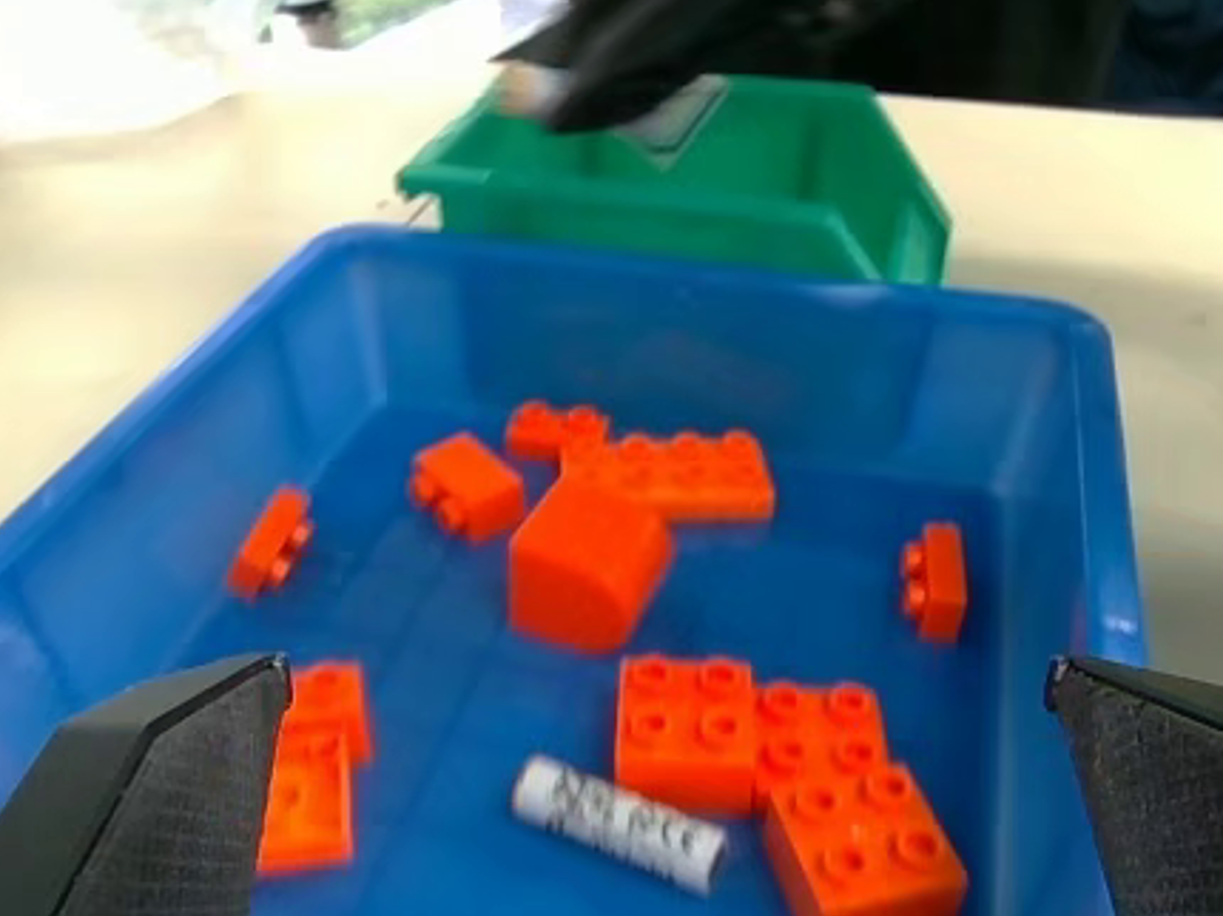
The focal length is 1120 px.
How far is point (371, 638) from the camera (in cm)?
28.6
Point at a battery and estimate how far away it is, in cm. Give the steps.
Position in the image: (672, 846)
Endpoints: (516, 783), (719, 864)
Apparent span = sqrt((719 - 516)**2 + (864 - 783)**2) = 219 px
Real span ~ 4.6 cm
Distance from the camera = focal length * real span / apparent span = 1120 * 4.6 / 219 = 23.5 cm
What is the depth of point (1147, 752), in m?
0.087
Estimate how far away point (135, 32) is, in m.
0.570
